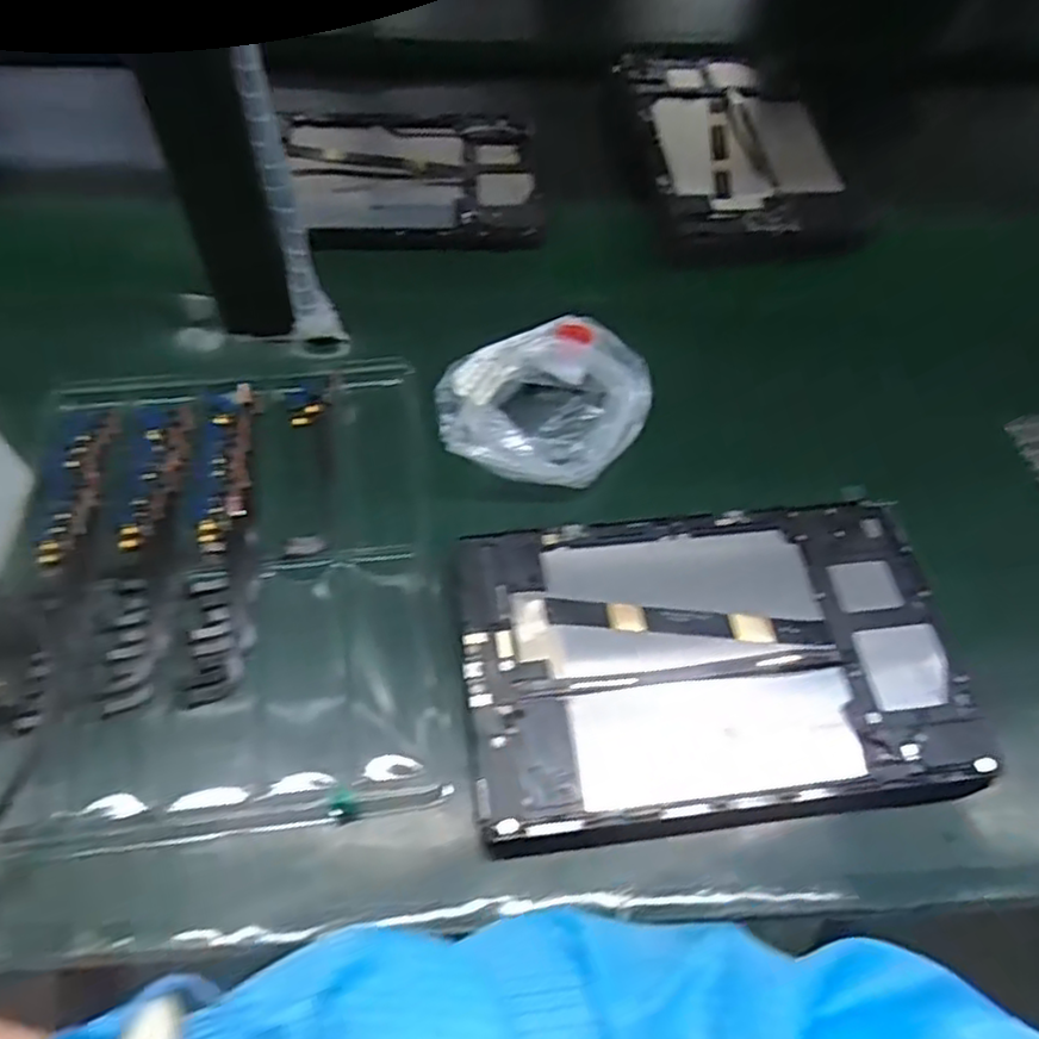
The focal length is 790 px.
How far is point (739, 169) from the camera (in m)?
0.628
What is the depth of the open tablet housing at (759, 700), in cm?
39.6
